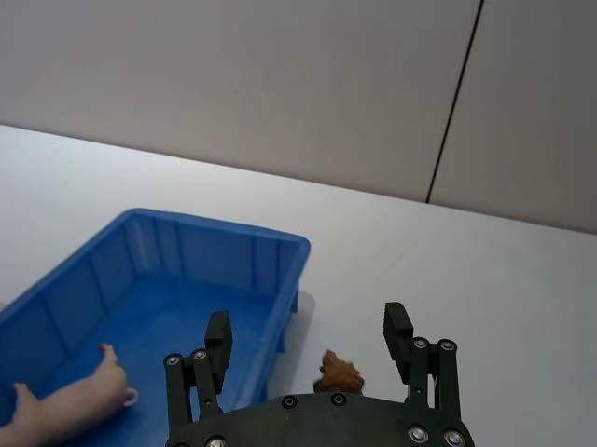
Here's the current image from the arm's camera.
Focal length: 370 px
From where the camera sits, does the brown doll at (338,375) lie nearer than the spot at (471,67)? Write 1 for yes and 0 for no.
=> 1
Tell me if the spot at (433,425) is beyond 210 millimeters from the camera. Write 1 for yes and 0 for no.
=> 0
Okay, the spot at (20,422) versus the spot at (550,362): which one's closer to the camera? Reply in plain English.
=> Out of the spot at (20,422) and the spot at (550,362), closest to the camera is the spot at (20,422).
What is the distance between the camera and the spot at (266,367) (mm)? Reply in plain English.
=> Judging by eye, the spot at (266,367) is 218 millimeters from the camera.
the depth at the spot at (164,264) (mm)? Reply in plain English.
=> From the lens, the spot at (164,264) is about 367 millimeters away.
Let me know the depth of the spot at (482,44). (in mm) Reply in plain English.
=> The spot at (482,44) has a depth from the camera of 418 millimeters.
